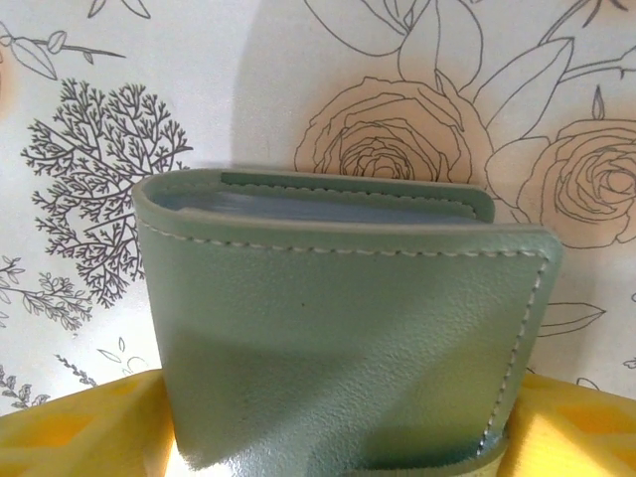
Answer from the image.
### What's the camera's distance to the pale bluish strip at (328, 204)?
0.084 m.

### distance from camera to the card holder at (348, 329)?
0.058 m.

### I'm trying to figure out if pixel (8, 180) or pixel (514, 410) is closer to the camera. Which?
Pixel (514, 410).

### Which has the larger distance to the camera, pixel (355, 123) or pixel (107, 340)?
Pixel (107, 340).

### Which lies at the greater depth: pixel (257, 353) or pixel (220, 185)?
Pixel (220, 185).

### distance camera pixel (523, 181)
0.078 m.

